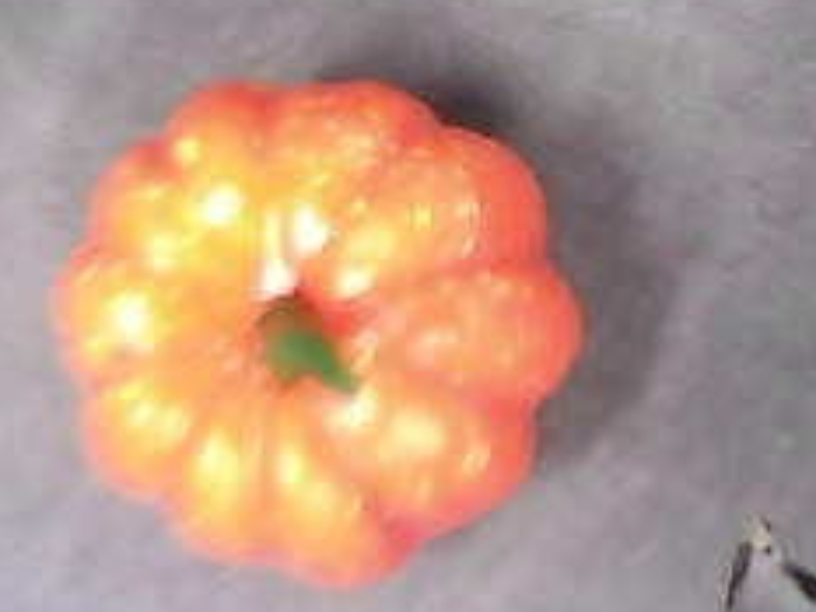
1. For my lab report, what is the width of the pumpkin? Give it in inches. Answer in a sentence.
The pumpkin has a width of 3.1 in.
